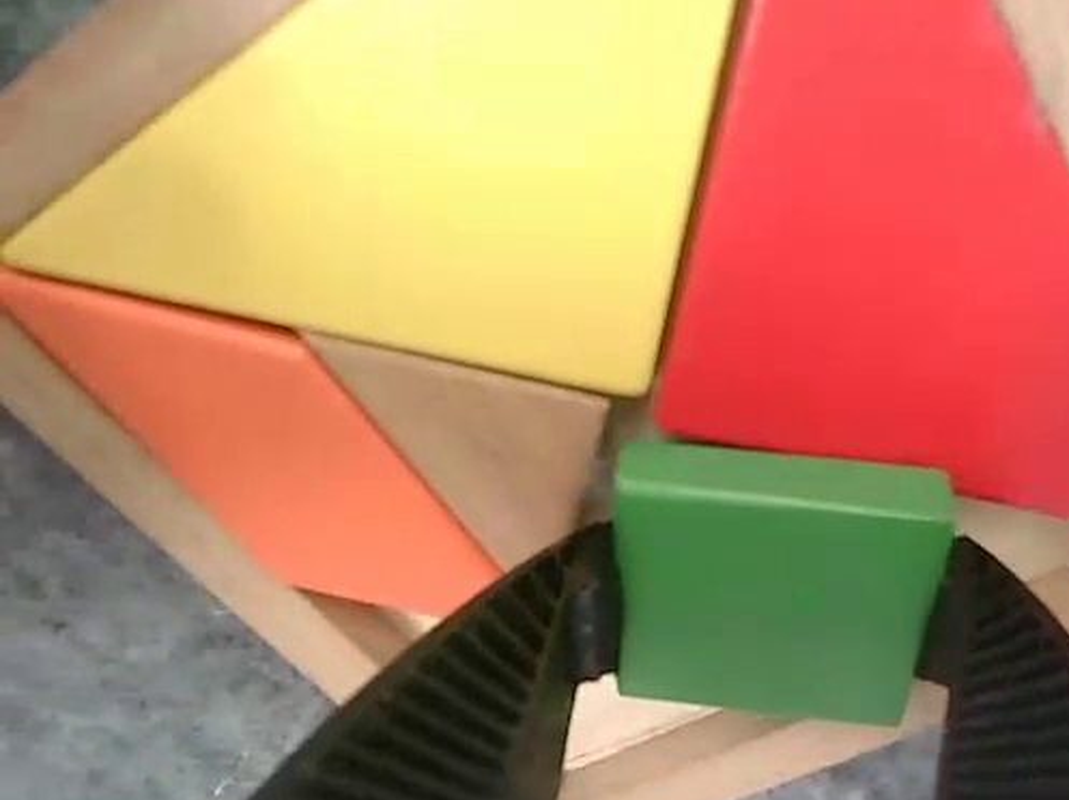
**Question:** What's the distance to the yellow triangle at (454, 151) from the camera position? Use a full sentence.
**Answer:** Along the camera's viewing axis, the yellow triangle at (454, 151) is 9.8 cm out.

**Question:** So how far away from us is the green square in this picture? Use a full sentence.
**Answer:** The estimated depth of the green square from the camera is 10.9 cm.

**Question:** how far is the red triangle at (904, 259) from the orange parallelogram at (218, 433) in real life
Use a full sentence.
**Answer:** The red triangle at (904, 259) lies at a distance from the orange parallelogram of about 8.2 cm.

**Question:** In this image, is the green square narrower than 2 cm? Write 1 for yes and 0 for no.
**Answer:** 0

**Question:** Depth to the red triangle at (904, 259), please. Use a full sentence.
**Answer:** The depth of the red triangle at (904, 259) is 9.9 cm.

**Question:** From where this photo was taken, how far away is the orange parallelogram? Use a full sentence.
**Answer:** The orange parallelogram has a depth from the camera of 11.7 cm.

